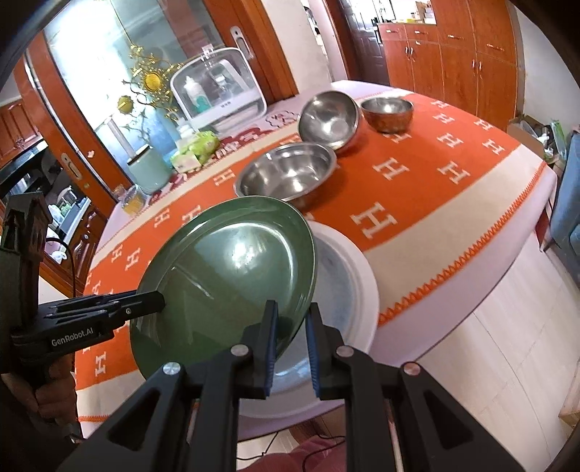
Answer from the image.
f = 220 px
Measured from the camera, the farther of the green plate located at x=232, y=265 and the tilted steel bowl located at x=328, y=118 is the tilted steel bowl.
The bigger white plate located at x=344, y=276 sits 21.1 cm from the camera.
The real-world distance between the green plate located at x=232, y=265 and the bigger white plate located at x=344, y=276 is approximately 10.7 cm.
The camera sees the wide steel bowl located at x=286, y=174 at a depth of 35.1 cm.
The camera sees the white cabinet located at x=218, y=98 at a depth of 57.1 cm.
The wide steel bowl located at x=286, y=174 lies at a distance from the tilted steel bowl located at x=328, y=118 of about 14.0 cm.
